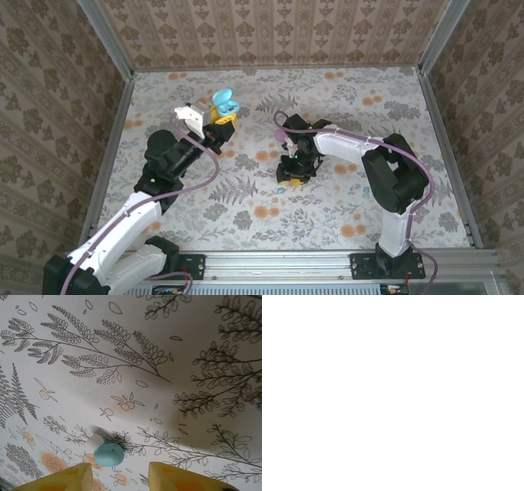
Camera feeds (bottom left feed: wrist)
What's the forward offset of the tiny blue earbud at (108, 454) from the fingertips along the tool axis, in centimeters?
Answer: About 2.1 cm along the axis.
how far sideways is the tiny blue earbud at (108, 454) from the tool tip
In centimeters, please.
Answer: 0.7 cm left, approximately.
